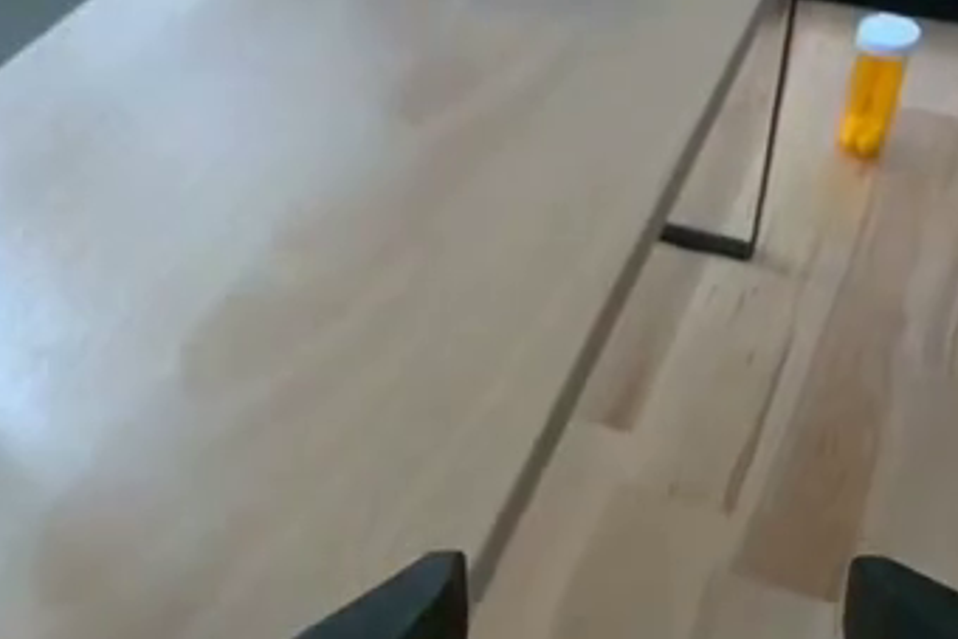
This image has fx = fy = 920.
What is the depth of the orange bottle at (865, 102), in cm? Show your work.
Real size ≈ 6.5 cm
Opposite edges: (849, 154), (894, 15)
Apparent size = √((894 - 849)² + (154 - 15)²) = 146 px
Depth = focal length · real size / apparent size = 920 · 6.5 / 146 = 41.0 cm
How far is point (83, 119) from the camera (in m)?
0.241
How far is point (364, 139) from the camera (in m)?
0.230
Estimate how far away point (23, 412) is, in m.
0.183
